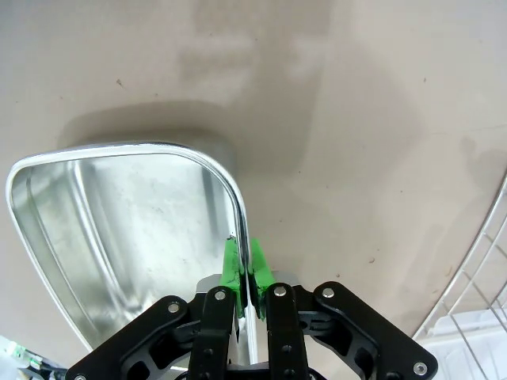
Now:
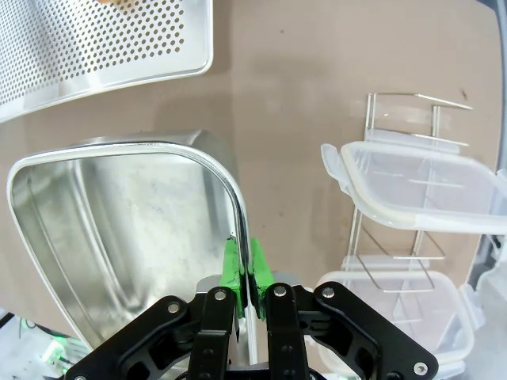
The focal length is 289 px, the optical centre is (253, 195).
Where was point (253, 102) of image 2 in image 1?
[377, 54]
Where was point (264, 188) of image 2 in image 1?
[358, 218]
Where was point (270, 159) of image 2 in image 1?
[383, 171]
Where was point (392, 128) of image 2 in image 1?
out of view
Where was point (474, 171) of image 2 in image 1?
out of view
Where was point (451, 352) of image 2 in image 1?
out of view
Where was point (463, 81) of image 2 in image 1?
out of view
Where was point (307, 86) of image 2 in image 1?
[467, 54]
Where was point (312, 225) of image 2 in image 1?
[408, 274]
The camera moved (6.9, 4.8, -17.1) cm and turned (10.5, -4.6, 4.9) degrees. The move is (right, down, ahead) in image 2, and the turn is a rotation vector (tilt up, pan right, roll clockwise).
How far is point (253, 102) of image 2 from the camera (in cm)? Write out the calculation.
Same point in image 1: (377, 54)
Lens distortion: too large to triangulate
Depth by eye ≈ 30.5 cm
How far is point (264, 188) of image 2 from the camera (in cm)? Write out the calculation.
Same point in image 1: (358, 218)
Lens distortion: too large to triangulate
Depth by eye ≈ 33.2 cm
